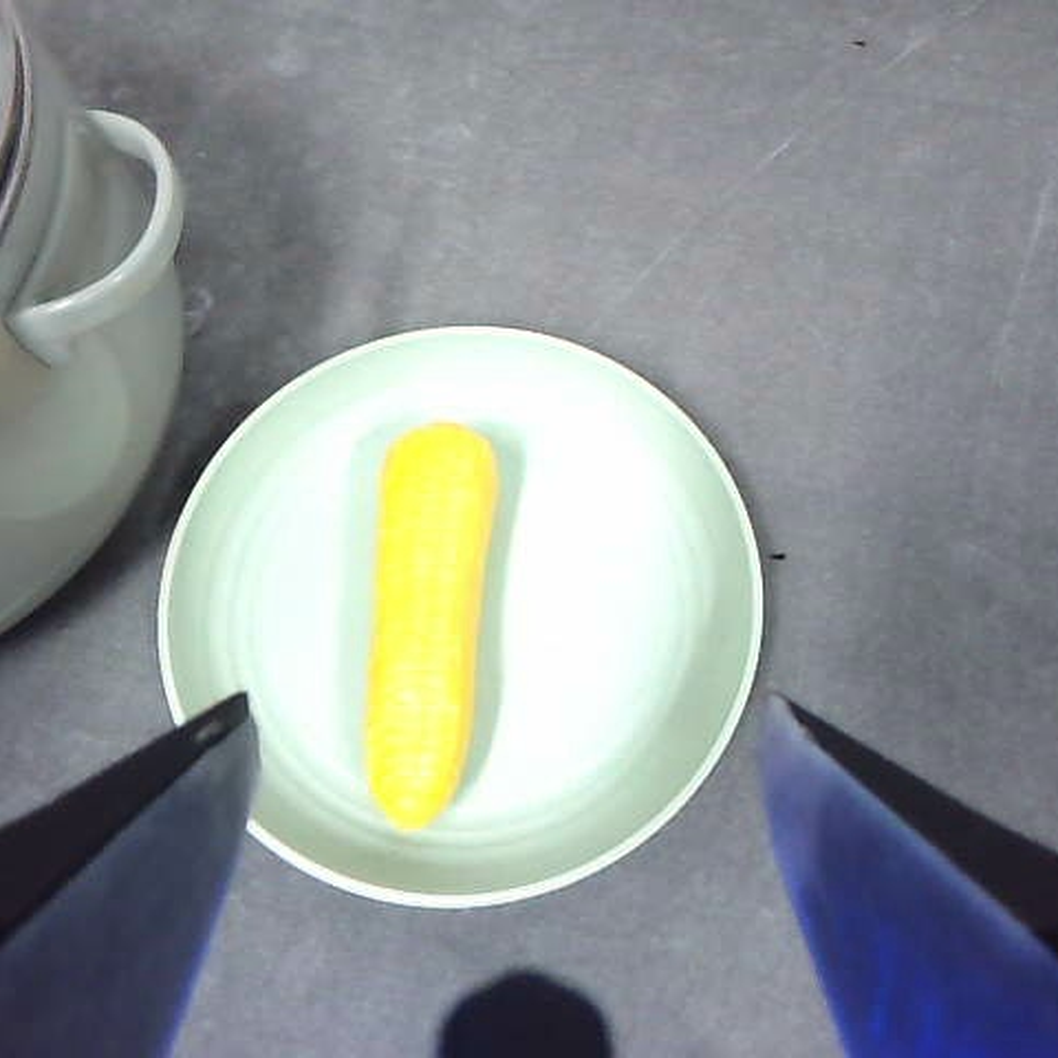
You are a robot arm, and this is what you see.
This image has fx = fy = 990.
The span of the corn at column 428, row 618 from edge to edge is 3.5 cm.
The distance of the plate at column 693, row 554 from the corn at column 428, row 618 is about 9.8 cm.
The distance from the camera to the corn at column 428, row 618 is 31.3 cm.
